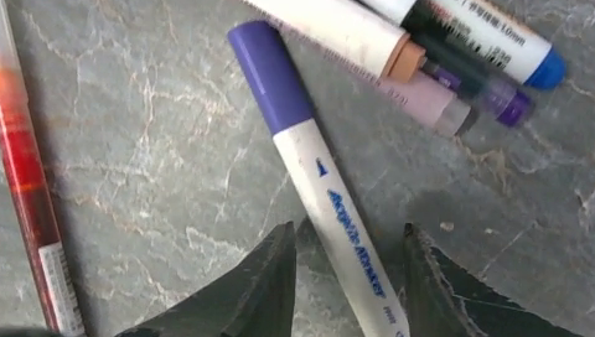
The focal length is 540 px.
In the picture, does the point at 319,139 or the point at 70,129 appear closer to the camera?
the point at 319,139

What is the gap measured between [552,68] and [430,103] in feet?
0.102

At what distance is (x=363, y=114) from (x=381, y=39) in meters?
0.029

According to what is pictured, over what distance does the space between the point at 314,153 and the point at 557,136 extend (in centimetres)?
6.6

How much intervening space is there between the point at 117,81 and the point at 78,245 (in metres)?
0.053

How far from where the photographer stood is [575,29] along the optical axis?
0.133 m

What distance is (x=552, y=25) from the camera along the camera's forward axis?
13.5cm

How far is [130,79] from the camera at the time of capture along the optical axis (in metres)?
0.165

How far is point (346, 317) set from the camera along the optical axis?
158 millimetres

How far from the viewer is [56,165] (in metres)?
0.174

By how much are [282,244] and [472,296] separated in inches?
1.89

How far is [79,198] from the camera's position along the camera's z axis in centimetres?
17.4

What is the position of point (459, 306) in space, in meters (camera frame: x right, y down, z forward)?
(0.027, 0.023, 0.085)

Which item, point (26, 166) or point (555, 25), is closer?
point (555, 25)

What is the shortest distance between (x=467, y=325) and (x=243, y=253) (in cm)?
9.6

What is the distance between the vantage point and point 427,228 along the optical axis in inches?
5.87

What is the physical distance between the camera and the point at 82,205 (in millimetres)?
174

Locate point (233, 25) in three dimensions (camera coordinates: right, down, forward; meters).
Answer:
(-0.018, -0.041, 0.155)

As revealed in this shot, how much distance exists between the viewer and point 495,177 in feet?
0.468

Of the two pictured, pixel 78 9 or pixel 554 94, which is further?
pixel 78 9

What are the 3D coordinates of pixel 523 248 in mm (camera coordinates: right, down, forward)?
(63, 22, 143)
